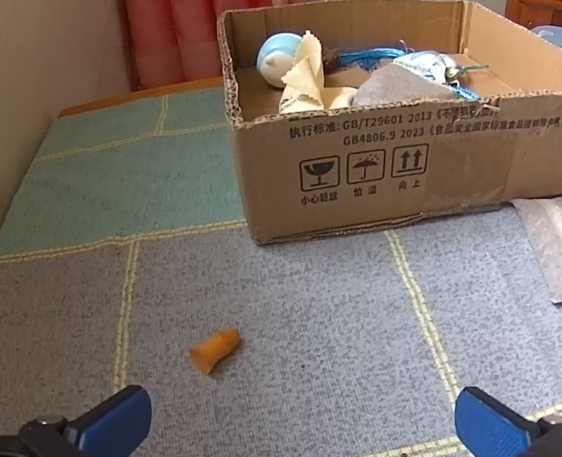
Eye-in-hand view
Is it the spot at (x=97, y=358) or the spot at (x=472, y=12) that's farther from the camera? Answer: the spot at (x=472, y=12)
The spot at (x=390, y=278) is how far from the camera in millimetres? No need to be exact. Write numbers in words. Answer: two hundred thirty-four millimetres
Which one is more in the foreground, the spot at (x=539, y=17) or the spot at (x=527, y=242)? Answer: the spot at (x=527, y=242)
Depth estimate for the spot at (x=301, y=412), please. Answer in millimetres. No need to be exact. Write numbers in words. Answer: one hundred eighty-two millimetres
What is the depth value of the spot at (x=347, y=377) in millimetres? No need to be exact. Write numbers in words. Answer: one hundred ninety-three millimetres
How far does the spot at (x=97, y=358) sit from the spot at (x=527, y=242) in millimetres? No need to be exact. Write numbers in words. Answer: two hundred forty-three millimetres
